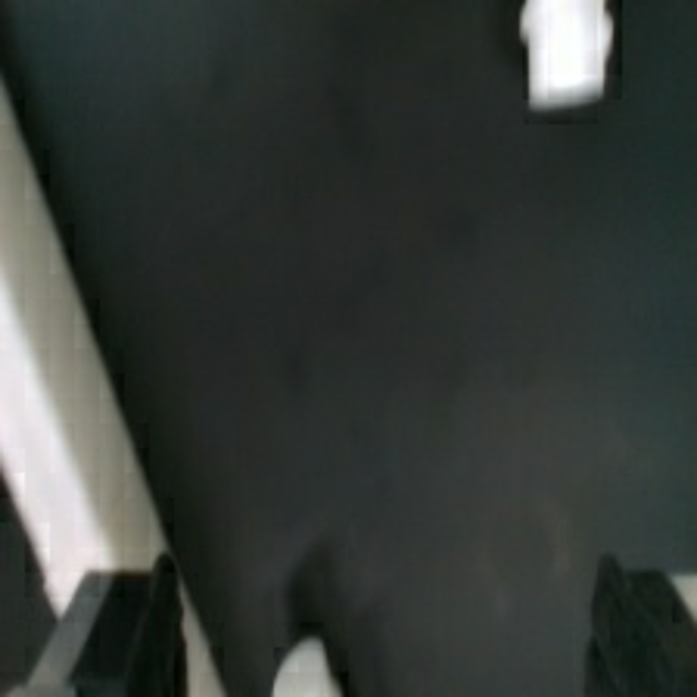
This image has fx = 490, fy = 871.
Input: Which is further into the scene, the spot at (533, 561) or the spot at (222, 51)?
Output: the spot at (533, 561)
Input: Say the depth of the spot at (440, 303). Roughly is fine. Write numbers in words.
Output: seventeen centimetres
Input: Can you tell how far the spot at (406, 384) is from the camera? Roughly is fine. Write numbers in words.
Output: seventeen centimetres
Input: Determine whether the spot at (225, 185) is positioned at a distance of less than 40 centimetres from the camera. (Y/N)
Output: Y
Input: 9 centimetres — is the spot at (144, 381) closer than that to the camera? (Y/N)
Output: N
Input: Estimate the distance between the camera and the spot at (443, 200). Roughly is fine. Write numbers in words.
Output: sixteen centimetres
